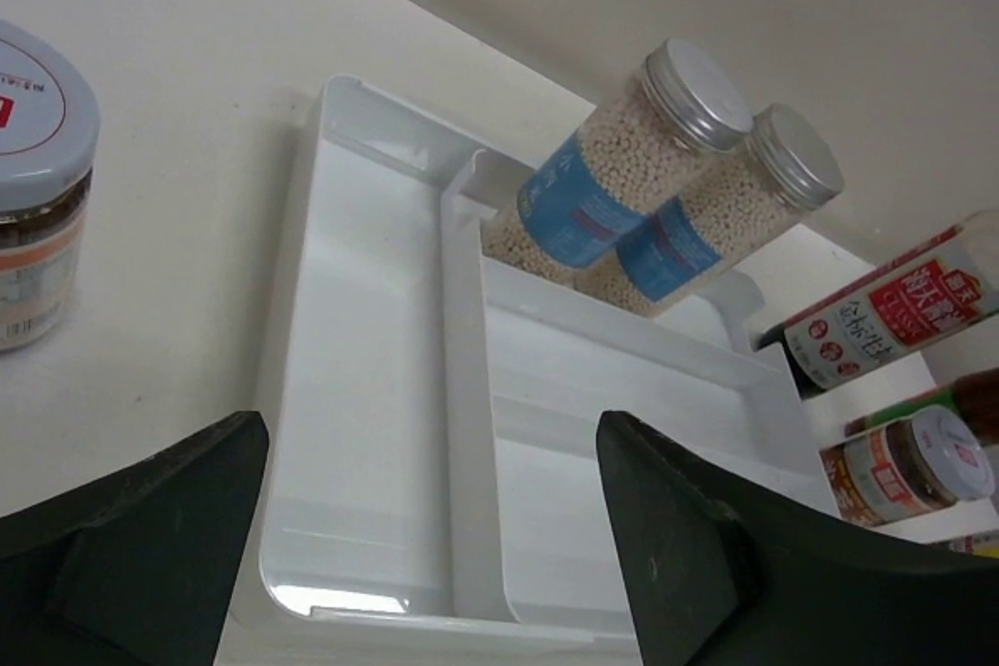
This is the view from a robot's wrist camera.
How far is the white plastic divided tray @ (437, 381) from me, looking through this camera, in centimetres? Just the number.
32.8

